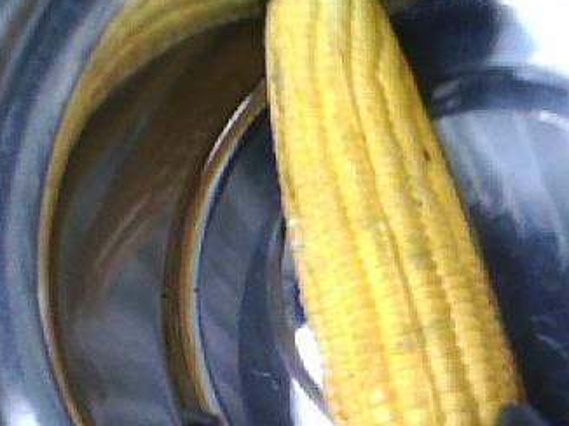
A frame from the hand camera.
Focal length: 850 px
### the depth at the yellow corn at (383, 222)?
It's about 21.6 centimetres away.

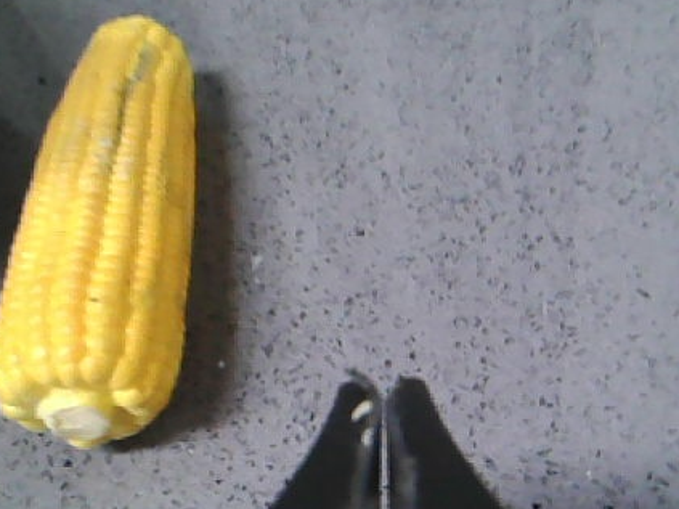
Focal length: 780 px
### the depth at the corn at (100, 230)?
It's about 21.7 centimetres away.

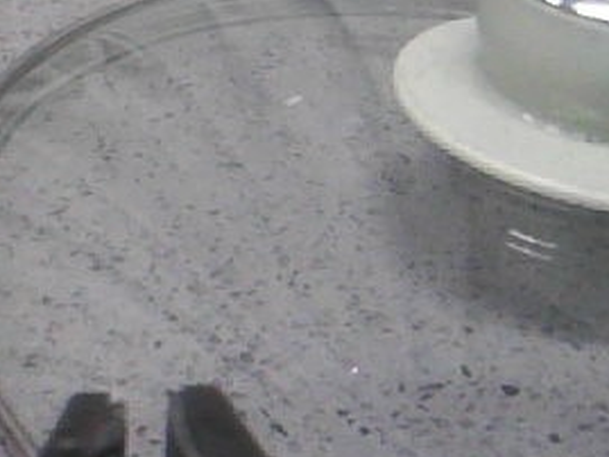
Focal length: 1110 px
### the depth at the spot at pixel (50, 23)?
It's about 29.4 centimetres away.

